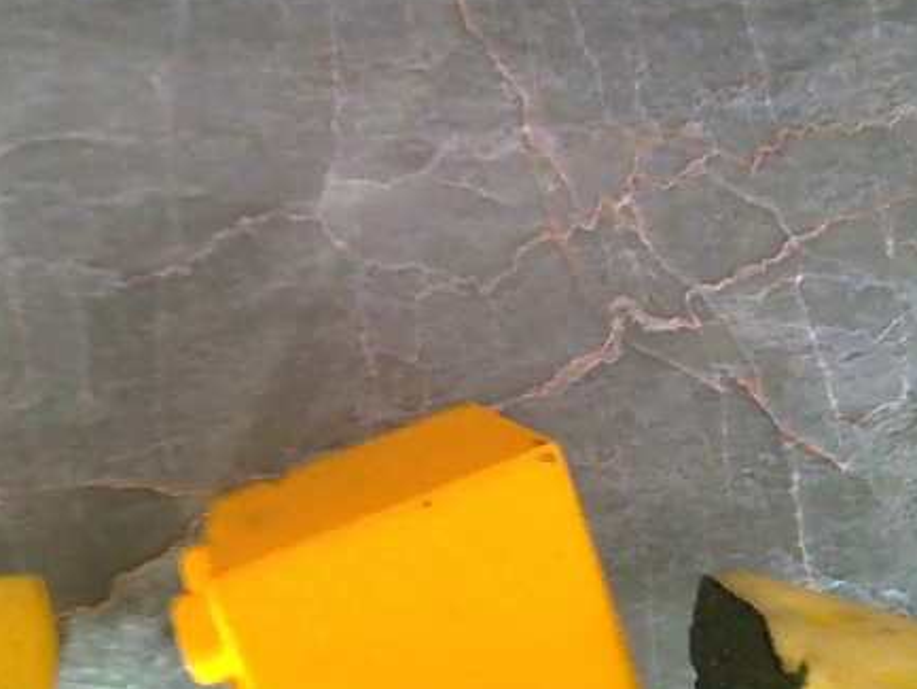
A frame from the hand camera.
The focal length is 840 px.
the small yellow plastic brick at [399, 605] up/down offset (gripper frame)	Up 0.01 m
